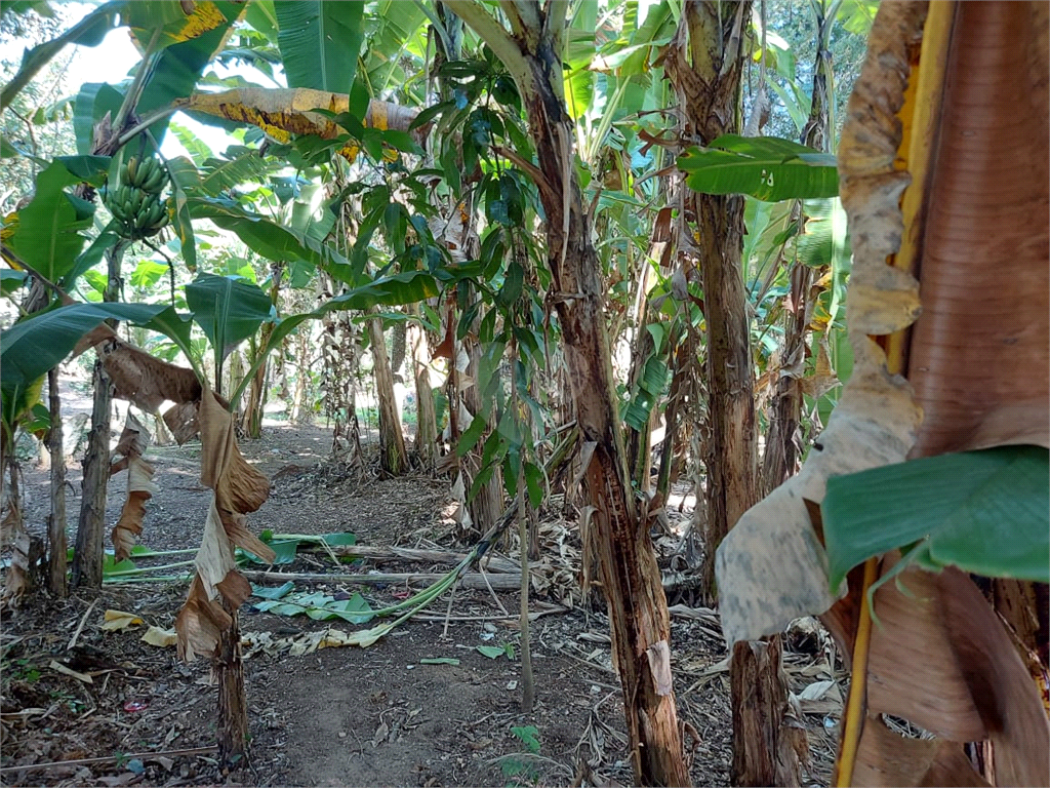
1. How wide should I open the fingers to get around the hanging dead leaf at (219, 532)? I need it in m. Format: JSON
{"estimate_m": 0.30}
2. How far is the hanging dead leaf at (219, 532) located from the slender trunk at (523, 548)? I need it in m. Format: JSON
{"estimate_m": 1.46}
3. Judging by the image, how wide do you think the fibrous tree trunk at (96, 460) is? I need it in m. Format: JSON
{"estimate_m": 0.16}
4. Could you figure out which of the slender trunk at (523, 548) and the yellowing leaf at (297, 113) is farther away? Format: JSON
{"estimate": "yellowing leaf"}
5. Tell me the distance between the camera and the hanging dead leaf at (219, 532). I need it in m. Format: JSON
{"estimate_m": 2.95}
